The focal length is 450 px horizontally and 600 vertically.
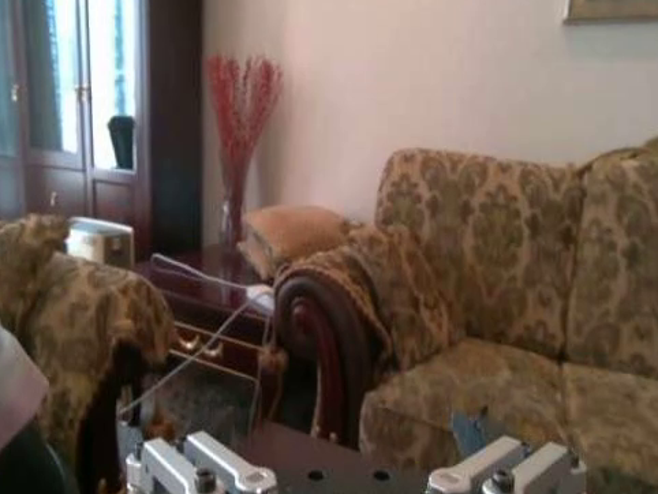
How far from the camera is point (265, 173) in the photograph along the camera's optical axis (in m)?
2.436

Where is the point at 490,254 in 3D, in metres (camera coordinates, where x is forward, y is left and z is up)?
(1.684, -0.607, -0.022)

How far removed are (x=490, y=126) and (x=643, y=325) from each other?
835 millimetres

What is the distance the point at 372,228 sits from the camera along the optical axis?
1.455 meters

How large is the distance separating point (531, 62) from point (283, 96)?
3.872ft

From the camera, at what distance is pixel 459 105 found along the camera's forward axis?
6.611ft

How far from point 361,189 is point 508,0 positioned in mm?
871

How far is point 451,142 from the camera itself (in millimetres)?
2041

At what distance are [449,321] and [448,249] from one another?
0.255 m

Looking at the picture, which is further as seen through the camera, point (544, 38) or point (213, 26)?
point (213, 26)

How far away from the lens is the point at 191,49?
244.5cm

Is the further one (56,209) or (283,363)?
(56,209)

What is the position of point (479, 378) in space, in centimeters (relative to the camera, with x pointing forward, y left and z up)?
(131.3, -44.6, -29.3)

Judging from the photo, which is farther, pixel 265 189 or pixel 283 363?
pixel 265 189

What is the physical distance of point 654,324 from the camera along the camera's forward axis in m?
1.476

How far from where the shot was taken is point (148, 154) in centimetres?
223.6

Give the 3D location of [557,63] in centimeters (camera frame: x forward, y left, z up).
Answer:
(185.8, -93.2, 56.0)

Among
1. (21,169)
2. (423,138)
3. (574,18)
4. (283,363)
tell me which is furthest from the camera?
(21,169)

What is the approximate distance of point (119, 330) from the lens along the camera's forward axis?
100.5 cm

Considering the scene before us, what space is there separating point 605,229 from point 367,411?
0.989 m

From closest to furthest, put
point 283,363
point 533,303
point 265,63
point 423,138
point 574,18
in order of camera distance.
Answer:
point 283,363, point 533,303, point 574,18, point 423,138, point 265,63

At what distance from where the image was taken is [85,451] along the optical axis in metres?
0.968

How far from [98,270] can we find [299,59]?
1.493 m
